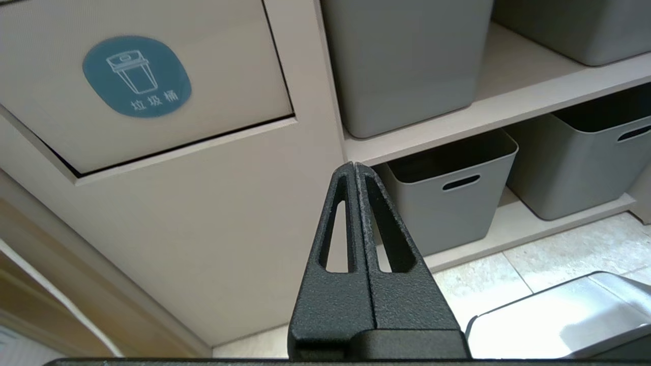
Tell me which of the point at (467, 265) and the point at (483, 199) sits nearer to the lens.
The point at (483, 199)
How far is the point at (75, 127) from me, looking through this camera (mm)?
390 mm
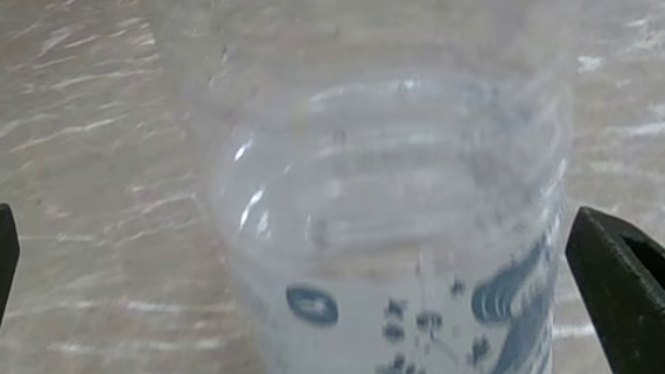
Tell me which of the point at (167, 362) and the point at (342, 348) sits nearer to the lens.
The point at (342, 348)
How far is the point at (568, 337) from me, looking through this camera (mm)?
217 mm
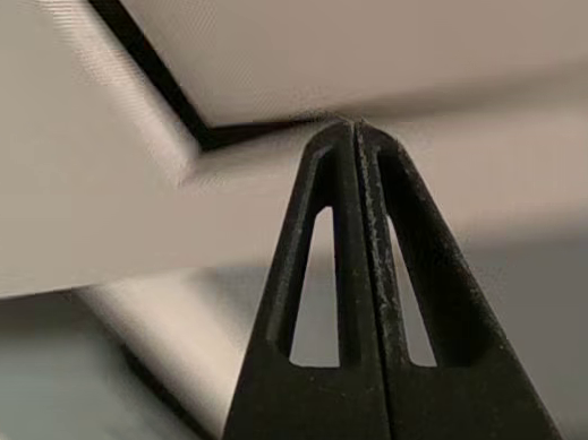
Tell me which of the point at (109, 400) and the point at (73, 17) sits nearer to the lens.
The point at (73, 17)
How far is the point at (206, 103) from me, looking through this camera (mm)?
292 mm
